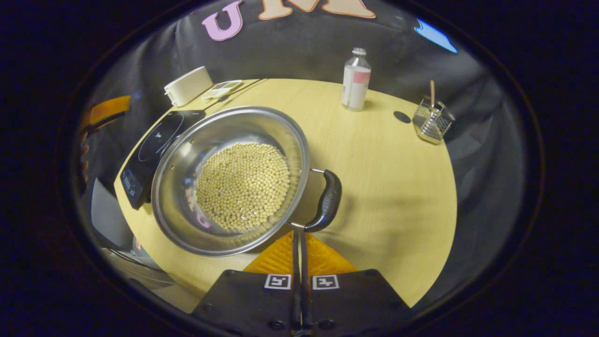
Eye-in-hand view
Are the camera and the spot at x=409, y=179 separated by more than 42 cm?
No.
